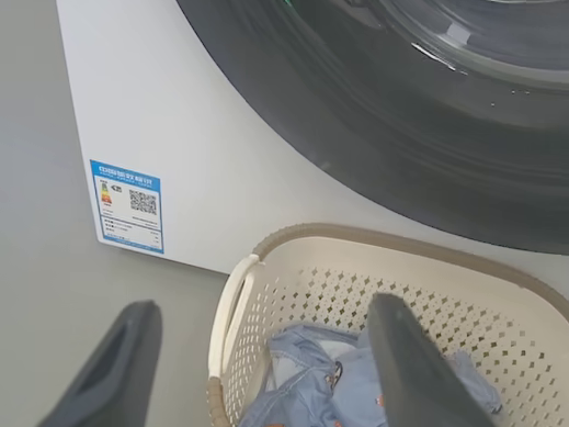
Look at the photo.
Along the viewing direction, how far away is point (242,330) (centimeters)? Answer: Approx. 42.4 centimeters.
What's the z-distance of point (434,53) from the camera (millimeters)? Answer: Approx. 336 millimeters.
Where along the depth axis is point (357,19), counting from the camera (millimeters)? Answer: Approx. 316 millimeters.
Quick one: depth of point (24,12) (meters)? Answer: Approx. 0.828 meters.
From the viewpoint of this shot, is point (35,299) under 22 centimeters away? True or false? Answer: False.
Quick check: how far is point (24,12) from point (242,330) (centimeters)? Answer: Approx. 67.7 centimeters.
